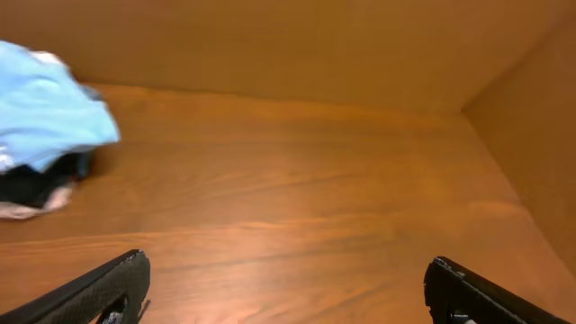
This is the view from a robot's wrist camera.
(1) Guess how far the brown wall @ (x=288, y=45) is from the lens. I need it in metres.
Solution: 0.701 m.
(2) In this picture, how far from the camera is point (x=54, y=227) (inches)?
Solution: Point (x=54, y=227) sits about 19.6 in away.
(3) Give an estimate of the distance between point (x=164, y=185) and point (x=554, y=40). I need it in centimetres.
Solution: My estimate is 112.8 cm.
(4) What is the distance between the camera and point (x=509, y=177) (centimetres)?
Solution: That's 98.0 cm.
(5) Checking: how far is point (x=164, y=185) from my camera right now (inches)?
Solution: Estimated at 23.6 in.
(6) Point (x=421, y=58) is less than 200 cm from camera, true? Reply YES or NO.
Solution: YES
